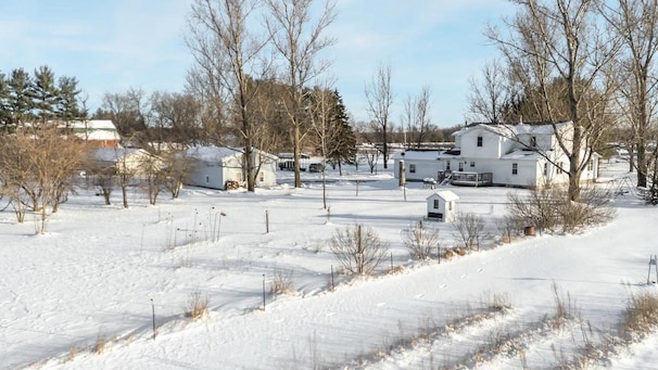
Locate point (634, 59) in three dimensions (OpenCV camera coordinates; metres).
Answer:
(18.40, -7.58, 27.46)

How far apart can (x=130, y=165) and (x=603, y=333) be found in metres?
34.3

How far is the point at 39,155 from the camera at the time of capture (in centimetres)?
1913

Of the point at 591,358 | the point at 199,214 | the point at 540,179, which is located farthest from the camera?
the point at 540,179

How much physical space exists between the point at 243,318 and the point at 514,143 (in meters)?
32.1

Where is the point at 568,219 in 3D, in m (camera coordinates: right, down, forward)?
(8.48, 1.23, 16.17)

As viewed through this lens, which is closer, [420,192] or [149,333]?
[149,333]

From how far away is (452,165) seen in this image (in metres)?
38.0

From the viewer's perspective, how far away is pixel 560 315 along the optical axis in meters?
8.59

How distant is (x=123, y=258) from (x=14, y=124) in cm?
3794

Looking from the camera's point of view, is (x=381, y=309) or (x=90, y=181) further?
(x=90, y=181)

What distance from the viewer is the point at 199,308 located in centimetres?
877

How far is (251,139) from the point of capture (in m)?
33.2

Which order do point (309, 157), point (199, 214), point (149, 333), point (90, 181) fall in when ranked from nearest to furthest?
1. point (149, 333)
2. point (199, 214)
3. point (90, 181)
4. point (309, 157)

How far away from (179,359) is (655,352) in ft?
24.1

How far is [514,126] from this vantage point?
36.5 m

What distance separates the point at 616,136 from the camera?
125ft

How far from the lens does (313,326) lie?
334 inches

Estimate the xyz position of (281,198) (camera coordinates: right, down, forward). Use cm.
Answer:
(-287, 79, 2782)

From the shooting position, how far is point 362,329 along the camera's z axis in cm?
830

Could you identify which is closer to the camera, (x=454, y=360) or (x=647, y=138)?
(x=454, y=360)

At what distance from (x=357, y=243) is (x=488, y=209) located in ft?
39.1

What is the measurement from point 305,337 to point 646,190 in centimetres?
2620
